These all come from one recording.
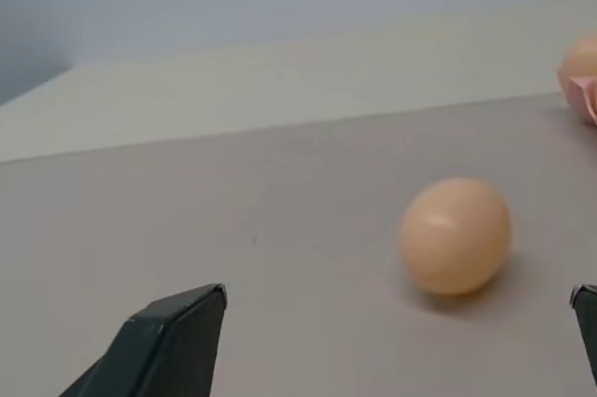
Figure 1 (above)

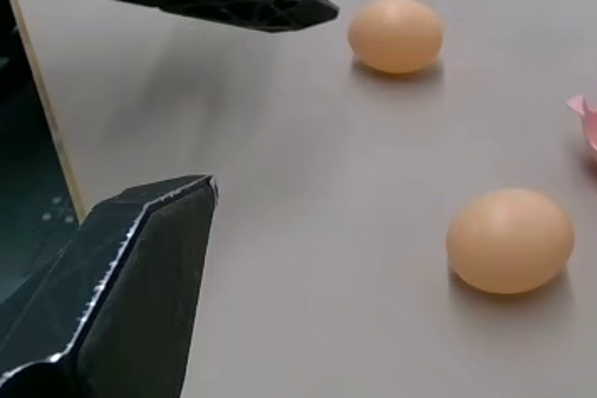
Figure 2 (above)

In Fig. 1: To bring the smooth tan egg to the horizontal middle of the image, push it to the left.
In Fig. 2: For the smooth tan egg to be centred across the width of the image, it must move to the left.
